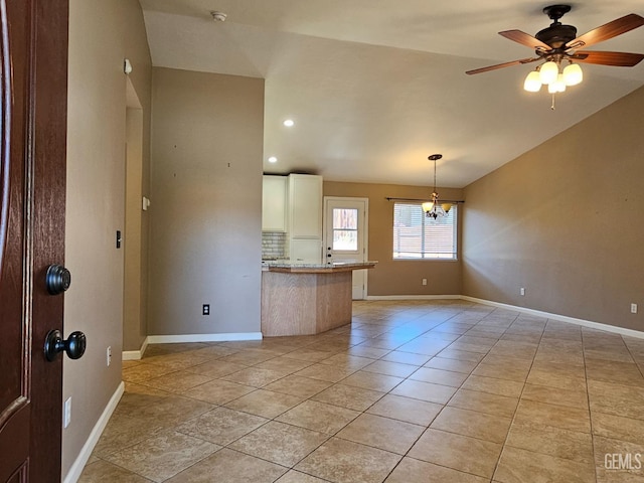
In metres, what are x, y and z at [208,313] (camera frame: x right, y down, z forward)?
(-1.25, 0.79, 4.60)

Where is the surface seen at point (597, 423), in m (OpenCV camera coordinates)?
(1.76, 1.16, 2.67)

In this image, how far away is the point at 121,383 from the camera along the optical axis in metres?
3.00

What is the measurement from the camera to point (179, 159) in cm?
450

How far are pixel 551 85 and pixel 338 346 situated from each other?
10.3ft

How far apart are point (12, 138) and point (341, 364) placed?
11.5ft

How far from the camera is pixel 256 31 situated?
3984 mm

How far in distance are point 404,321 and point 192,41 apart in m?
4.52

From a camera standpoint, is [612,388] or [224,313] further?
[224,313]

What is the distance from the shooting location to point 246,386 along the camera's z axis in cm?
319

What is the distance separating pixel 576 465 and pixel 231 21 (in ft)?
13.5

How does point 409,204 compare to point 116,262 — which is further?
point 409,204

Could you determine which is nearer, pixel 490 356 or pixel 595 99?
pixel 490 356

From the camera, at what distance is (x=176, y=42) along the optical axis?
4090 millimetres

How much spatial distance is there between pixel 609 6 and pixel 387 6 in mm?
1798

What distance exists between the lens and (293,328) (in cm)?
501

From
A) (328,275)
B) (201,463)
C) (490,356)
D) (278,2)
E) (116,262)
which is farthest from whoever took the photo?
(328,275)

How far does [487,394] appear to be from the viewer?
313cm

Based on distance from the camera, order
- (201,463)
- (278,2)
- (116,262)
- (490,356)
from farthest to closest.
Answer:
1. (490,356)
2. (278,2)
3. (116,262)
4. (201,463)

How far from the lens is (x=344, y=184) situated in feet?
27.3

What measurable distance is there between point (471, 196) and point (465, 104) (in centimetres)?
353

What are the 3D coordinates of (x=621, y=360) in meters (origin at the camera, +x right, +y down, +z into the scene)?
(3.01, 1.20, 4.18)

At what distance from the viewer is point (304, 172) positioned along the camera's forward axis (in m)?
7.66
